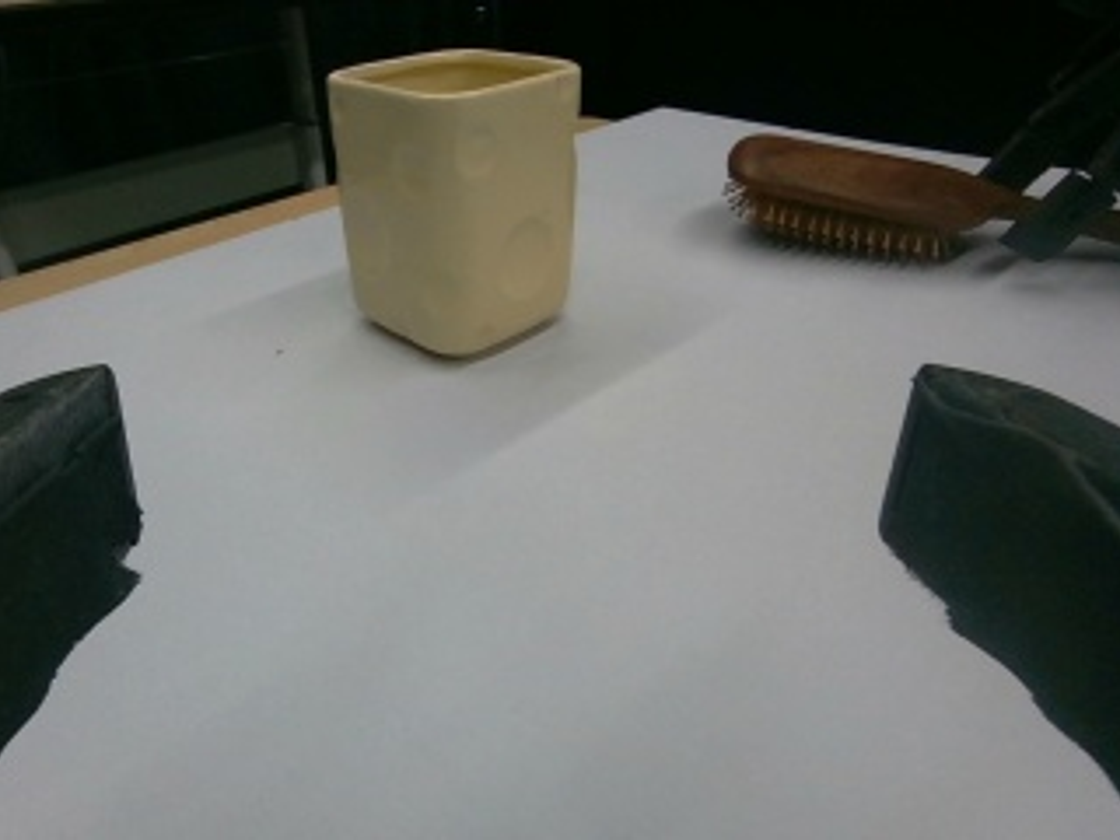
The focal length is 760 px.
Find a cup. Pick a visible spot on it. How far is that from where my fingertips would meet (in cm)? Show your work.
Where the fingertips would meet: at (488, 387), depth: about 10.8 cm
Cup: at (453, 117), depth: about 26.6 cm
Ahead = object depth - fingertip depth = 26.6 - 10.8 = 15.8 cm
Right of the fingertips: about -0.5 cm
Down from the fingertips: about -10.2 cm
Total distance = sqrt(ahead^2 + right^2 + down^2) = sqrt(15.8^2 + (-0.5)^2 + (-10.2)^2) = 18.8 cm
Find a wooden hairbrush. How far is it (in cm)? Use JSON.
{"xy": [845, 201], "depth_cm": 38.9}
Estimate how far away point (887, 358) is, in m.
0.321
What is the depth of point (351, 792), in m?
0.172
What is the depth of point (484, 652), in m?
0.203
